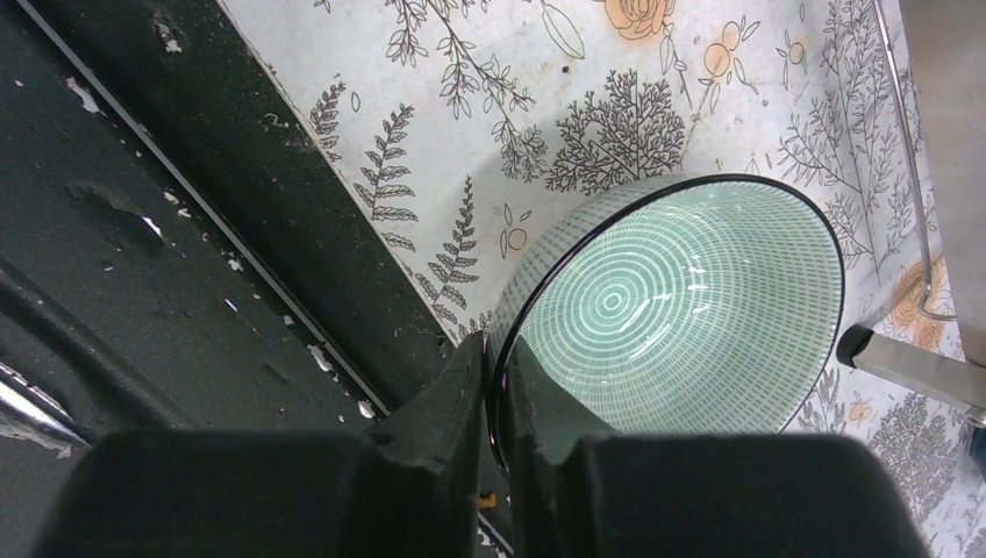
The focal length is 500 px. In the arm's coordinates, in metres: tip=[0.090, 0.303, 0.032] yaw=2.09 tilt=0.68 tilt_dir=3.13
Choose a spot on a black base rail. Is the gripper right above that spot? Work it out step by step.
Black base rail: pixel (174, 233)
Going straight down, the gripper lands at: (464, 315)
Offset right in the image ≈ -0.081 m
Offset up in the image ≈ 0.036 m
Image right, in the arm's axes = (cos(yaw), sin(yaw)) = (cos(2.09), sin(2.09)) = (-0.496, 0.868)
Image up, in the arm's axes = (-sin(yaw), cos(yaw)) = (-0.868, -0.496)
Move = offset right × image right + offset up × image up = -0.081 × (-0.496, 0.868) + 0.036 × (-0.868, -0.496) = (0.009, -0.088) m
Goal = tip + move = (0.090, 0.303) + (0.009, -0.088) = (0.099, 0.215) m
Distance to move = √(0.009² + (-0.088)²) = 0.088 m
Lined up (within 0.02 m)? 0.088 ≥ 0.02, so no
